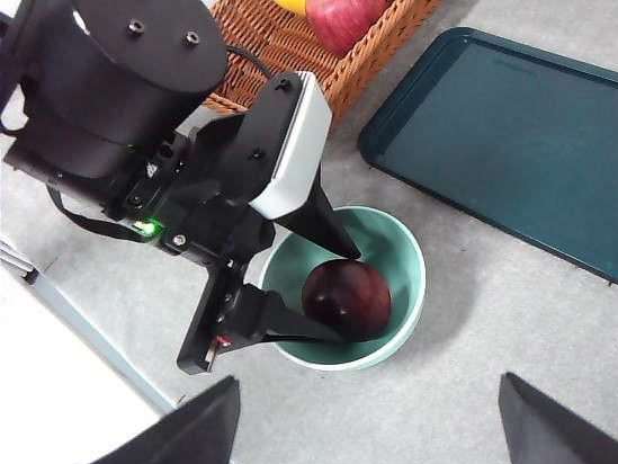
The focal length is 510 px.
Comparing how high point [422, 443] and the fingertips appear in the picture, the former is lower.
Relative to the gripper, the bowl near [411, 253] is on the right.
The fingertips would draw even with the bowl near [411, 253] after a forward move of 0.228 m.
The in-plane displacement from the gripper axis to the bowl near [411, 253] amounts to 0.029 m to the right and 0.046 m down.
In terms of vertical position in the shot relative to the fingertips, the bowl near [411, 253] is further up.
